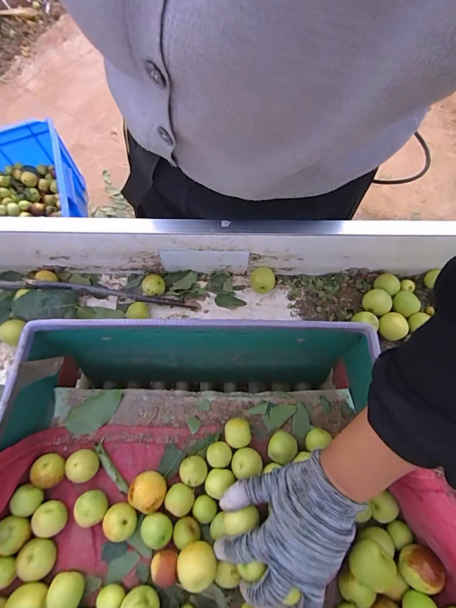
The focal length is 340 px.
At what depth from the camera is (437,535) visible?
0.295m

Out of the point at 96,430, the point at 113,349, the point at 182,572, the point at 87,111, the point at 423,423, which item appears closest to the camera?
the point at 423,423

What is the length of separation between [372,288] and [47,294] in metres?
0.452

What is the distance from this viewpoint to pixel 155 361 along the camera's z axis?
49.2 centimetres

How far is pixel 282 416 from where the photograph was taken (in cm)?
41.9

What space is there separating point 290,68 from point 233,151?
0.078m

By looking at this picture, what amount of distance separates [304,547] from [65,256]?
0.429m

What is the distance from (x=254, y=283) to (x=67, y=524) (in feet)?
1.158

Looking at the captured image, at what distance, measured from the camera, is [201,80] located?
0.174m

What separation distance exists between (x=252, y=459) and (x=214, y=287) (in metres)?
0.232

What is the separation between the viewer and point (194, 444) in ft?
1.311

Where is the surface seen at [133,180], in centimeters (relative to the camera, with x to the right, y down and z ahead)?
(-13.5, -17.6, 48.3)

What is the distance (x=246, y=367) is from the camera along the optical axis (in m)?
0.511

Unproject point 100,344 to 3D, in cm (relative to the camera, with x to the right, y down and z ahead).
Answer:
(-16.6, 5.2, 43.9)

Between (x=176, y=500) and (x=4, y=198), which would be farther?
(x=4, y=198)

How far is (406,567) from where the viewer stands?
12.37 inches

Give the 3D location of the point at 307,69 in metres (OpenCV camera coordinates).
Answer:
(0.037, -0.109, 0.157)

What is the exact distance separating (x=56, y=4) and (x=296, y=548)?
2391 mm

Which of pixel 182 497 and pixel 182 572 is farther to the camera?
pixel 182 497

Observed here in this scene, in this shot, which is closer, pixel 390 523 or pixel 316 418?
pixel 390 523

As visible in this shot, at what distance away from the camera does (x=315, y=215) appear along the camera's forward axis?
0.405 metres

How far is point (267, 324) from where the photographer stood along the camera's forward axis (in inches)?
14.65

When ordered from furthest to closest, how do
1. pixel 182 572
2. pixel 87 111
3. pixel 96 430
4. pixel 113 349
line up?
pixel 87 111, pixel 113 349, pixel 96 430, pixel 182 572
